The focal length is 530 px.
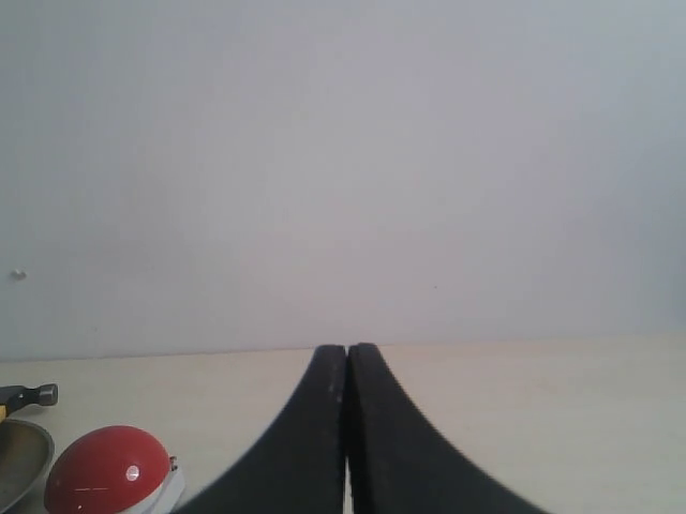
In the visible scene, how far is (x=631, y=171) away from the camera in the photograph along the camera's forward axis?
64.6 centimetres

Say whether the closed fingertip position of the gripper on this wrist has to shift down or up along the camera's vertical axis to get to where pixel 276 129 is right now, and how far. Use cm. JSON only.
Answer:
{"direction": "up", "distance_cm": 16.3}

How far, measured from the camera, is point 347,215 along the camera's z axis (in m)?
0.673

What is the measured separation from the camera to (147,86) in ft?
2.081

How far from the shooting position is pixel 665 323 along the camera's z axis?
27.68 inches

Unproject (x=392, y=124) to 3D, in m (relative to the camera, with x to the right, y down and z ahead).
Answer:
(0.062, -0.133, 0.638)

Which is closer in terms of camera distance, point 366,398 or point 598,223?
point 366,398

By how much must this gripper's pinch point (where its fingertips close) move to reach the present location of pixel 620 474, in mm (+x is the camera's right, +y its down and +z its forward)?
(237, 172, 336)

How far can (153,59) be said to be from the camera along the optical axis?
0.624 metres

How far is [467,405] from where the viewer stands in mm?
574

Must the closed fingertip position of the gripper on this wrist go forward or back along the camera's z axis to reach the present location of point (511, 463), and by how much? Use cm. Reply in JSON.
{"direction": "forward", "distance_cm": 35.7}

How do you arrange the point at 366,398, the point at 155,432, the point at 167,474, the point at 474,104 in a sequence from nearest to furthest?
the point at 366,398
the point at 167,474
the point at 155,432
the point at 474,104

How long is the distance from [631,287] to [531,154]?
225mm

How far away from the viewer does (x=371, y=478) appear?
0.229ft

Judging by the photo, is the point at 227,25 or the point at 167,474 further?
the point at 227,25

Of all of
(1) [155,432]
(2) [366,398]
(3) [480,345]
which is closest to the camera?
(2) [366,398]

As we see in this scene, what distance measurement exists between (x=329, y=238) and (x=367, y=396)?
0.591 meters

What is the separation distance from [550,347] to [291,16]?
52.4 centimetres

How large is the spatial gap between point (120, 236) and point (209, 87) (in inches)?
8.99

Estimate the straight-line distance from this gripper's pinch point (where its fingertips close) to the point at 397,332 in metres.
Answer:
0.613

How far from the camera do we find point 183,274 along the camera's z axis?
0.704m

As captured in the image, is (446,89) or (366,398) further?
(446,89)

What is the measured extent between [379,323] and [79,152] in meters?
0.442

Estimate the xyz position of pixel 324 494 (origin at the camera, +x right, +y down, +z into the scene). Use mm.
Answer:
(-2, 31, 64)

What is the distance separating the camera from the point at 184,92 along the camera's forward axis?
2.083 feet

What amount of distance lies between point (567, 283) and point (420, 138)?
27.2 centimetres

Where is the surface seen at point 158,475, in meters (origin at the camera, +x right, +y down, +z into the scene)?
(-0.143, 0.188, 0.416)
